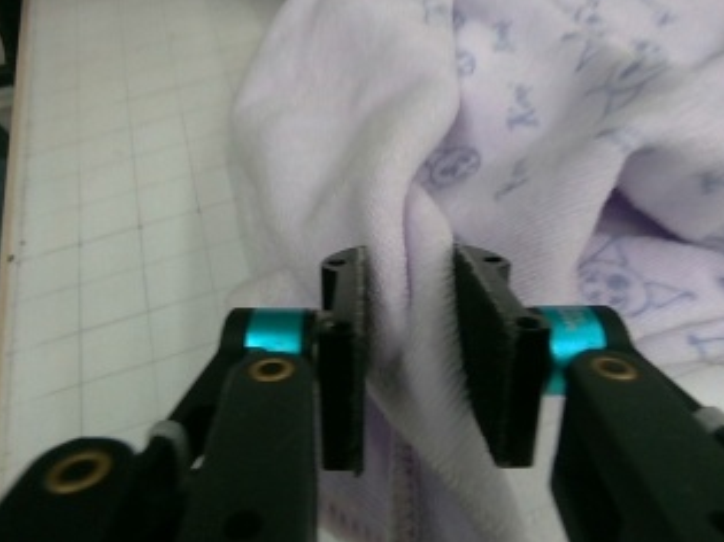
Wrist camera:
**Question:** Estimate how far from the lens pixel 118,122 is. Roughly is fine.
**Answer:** roughly 22 centimeters

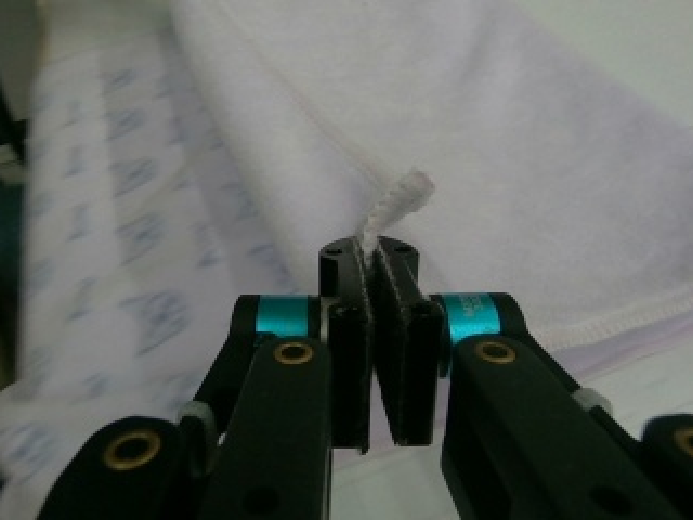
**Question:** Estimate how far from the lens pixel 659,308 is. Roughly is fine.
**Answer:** roughly 19 centimeters

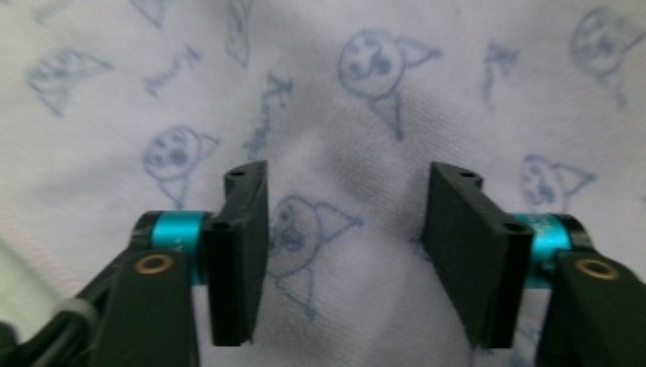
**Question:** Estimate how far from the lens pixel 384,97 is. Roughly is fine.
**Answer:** roughly 13 centimeters

